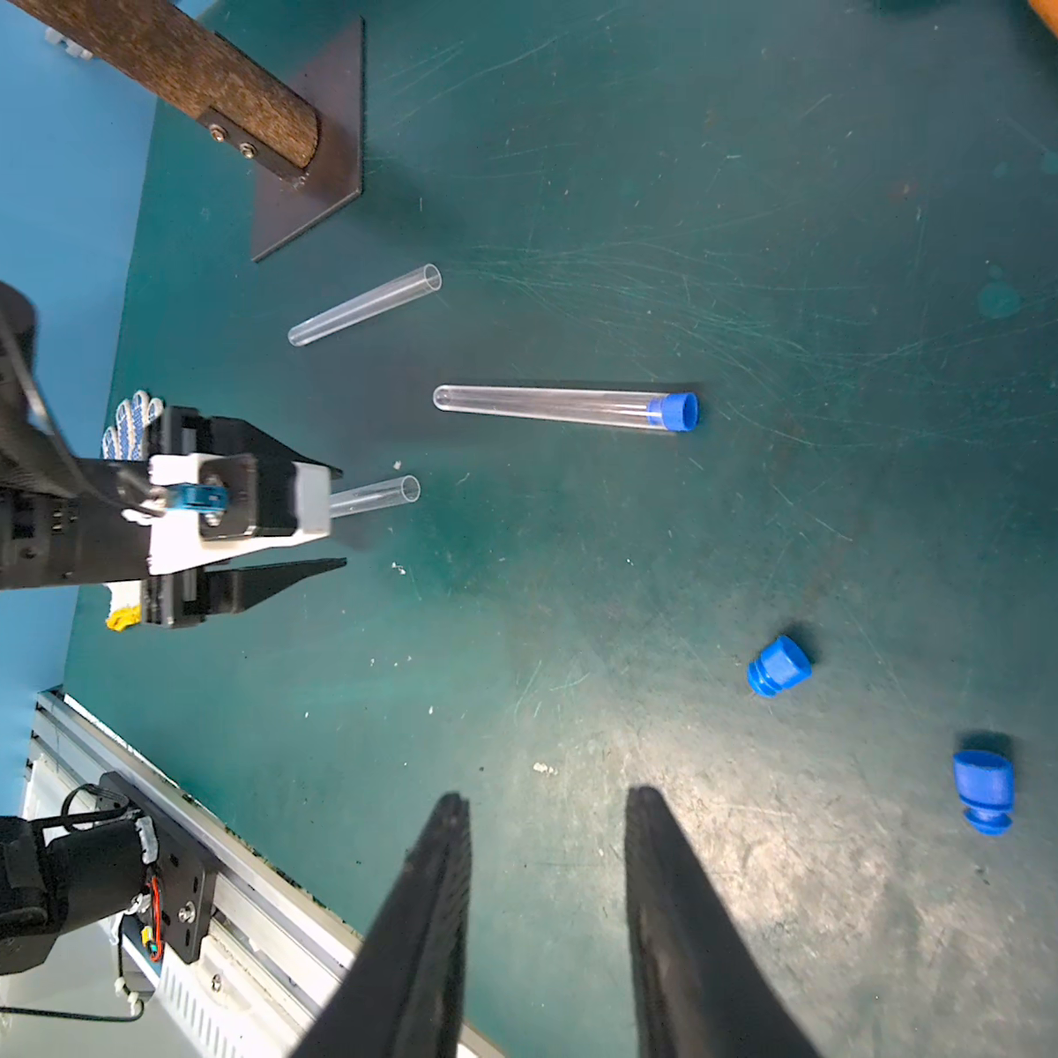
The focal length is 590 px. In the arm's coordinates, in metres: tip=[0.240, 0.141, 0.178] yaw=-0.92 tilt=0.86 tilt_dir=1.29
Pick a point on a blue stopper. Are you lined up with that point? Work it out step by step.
Blue stopper: at (983, 769)
Going straight down, the gripper lands at: (781, 707)
Offset right in the image ~ 0.062 m
Offset up in the image ~ -0.012 m
Image right, in the arm's axes = (cos(yaw), sin(yaw)) = (cos(-0.92), sin(-0.92)) = (0.606, -0.796)
Image up, in the arm's axes = (-sin(yaw), cos(yaw)) = (0.796, 0.606)
Move = offset right * image right + offset up * image up = 0.062 * (0.606, -0.796) + (-0.012) * (0.796, 0.606) = (0.028, -0.057) m
New position = tip + move = (0.240, 0.141) + (0.028, -0.057) = (0.268, 0.084) m
Distance to move = sqrt(0.028**2 + (-0.057)**2) = 0.064 m
Lined up (within 0.02 m)? 0.064 >= 0.02, so no
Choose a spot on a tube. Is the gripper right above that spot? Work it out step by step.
Tube: at (413, 284)
Going straight down, the gripper lands at: (781, 707)
Offset right in the image ~ -0.205 m
Offset up in the image ~ 0.226 m
Image right, in the arm's axes = (cos(yaw), sin(yaw)) = (cos(-0.92), sin(-0.92)) = (0.606, -0.796)
Image up, in the arm's axes = (-sin(yaw), cos(yaw)) = (0.796, 0.606)
Move = offset right * image right + offset up * image up = -0.205 * (0.606, -0.796) + 0.226 * (0.796, 0.606) = (0.056, 0.300) m
New position = tip + move = (0.240, 0.141) + (0.056, 0.300) = (0.296, 0.441) m
Distance to move = sqrt(0.056**2 + 0.300**2) = 0.305 m
Lined up (within 0.02 m)? 0.305 >= 0.02, so no
